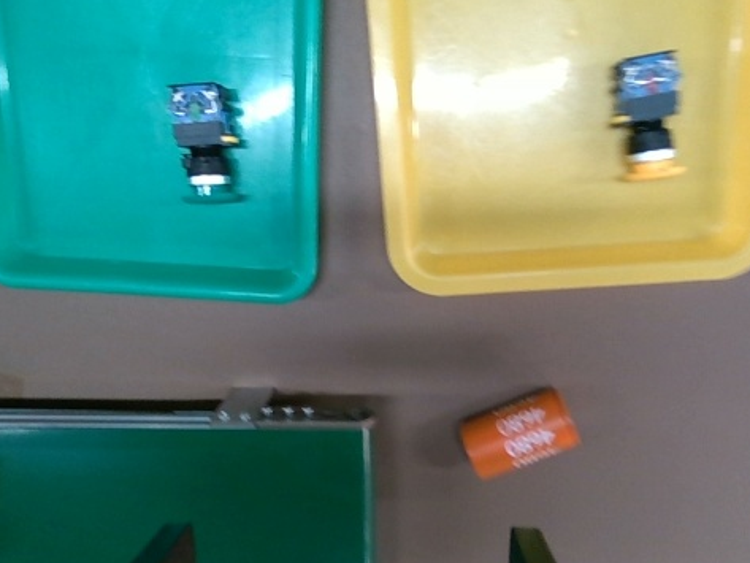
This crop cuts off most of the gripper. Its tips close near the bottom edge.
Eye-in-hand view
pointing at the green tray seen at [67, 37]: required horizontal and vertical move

left 21.5cm; up 22.9cm

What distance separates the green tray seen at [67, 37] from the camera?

about 42.1cm

